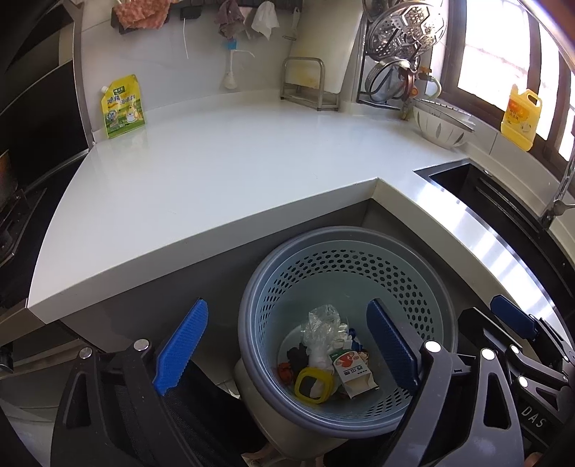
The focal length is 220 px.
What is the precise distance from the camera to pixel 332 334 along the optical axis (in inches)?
15.35

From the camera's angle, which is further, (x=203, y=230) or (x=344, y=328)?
(x=344, y=328)

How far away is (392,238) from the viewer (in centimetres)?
29.0

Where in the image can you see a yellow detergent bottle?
[521,119]

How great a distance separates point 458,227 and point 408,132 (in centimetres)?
45.5

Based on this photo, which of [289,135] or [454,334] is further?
[289,135]

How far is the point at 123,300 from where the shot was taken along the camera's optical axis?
0.605 ft

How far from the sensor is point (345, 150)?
0.347 meters

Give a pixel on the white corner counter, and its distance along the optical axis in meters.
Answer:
(216,172), 0.268 meters

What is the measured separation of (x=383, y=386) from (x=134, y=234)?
416 millimetres

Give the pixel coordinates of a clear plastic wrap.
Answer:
[320,323]

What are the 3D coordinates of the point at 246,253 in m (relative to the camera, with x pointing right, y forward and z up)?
(-0.048, 0.255, -0.016)

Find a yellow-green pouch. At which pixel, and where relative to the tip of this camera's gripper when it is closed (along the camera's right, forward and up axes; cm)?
(122, 108), offset (-47.5, 28.3, 41.6)

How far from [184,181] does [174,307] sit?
0.518ft

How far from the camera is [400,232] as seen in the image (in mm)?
298

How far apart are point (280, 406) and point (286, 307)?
0.208 m

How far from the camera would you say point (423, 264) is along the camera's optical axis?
262 millimetres

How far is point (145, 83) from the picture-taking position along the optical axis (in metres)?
0.422

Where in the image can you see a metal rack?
(309,86)

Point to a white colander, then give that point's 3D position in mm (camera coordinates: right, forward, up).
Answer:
(442, 126), at (415, 422, 306)

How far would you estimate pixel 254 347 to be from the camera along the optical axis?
190 mm

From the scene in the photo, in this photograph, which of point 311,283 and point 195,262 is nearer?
point 195,262

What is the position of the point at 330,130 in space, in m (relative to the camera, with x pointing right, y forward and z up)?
(0.093, 0.427, 0.237)
